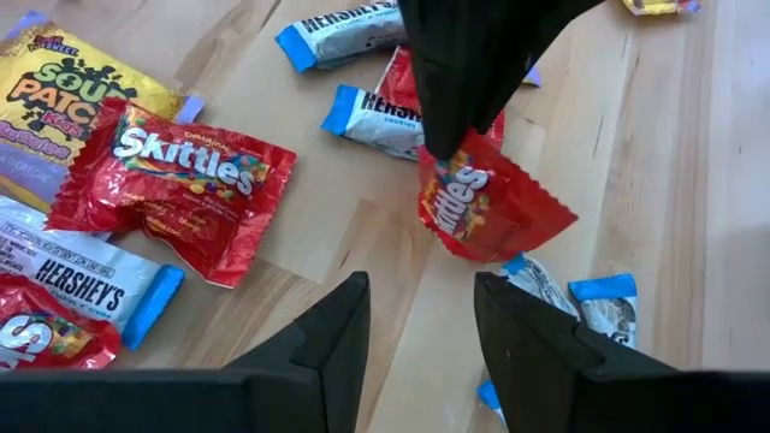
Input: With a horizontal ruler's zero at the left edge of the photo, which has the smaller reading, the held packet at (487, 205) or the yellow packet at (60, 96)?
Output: the yellow packet
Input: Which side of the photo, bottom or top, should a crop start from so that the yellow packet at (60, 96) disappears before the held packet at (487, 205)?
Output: top
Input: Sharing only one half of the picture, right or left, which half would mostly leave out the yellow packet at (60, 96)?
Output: right
